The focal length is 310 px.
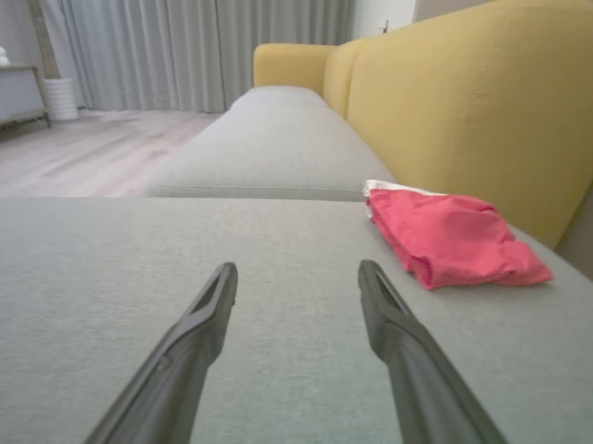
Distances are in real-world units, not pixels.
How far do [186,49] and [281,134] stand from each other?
3.187m

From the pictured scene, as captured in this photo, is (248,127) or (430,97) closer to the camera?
(430,97)

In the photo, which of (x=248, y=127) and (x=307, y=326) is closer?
(x=307, y=326)

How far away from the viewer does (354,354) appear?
0.678 feet

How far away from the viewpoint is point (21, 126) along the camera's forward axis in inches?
106.32

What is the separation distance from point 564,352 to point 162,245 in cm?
36.2

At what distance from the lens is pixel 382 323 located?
0.081 metres

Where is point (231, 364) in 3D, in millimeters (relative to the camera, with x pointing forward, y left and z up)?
(194, 43, -95)

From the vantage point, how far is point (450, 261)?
0.918 feet

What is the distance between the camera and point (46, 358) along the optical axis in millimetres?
188

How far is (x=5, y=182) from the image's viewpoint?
150.3cm

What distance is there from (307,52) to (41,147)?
212.7 cm

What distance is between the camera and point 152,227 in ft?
1.133

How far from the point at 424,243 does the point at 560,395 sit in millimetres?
150

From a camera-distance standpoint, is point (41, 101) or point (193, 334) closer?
point (193, 334)

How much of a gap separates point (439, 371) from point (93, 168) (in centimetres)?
206.7

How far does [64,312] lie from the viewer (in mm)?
221

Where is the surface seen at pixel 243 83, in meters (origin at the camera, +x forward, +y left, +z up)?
(3.560, 0.606, 1.564)

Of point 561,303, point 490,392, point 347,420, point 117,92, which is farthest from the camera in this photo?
point 117,92

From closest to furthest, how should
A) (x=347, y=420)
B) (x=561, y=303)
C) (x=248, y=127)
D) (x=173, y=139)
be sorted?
(x=347, y=420) < (x=561, y=303) < (x=248, y=127) < (x=173, y=139)

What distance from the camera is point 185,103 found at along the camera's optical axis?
142.48 inches

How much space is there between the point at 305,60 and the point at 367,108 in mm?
1743

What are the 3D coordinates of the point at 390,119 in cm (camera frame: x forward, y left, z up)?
(87.7, -26.3, 28.5)
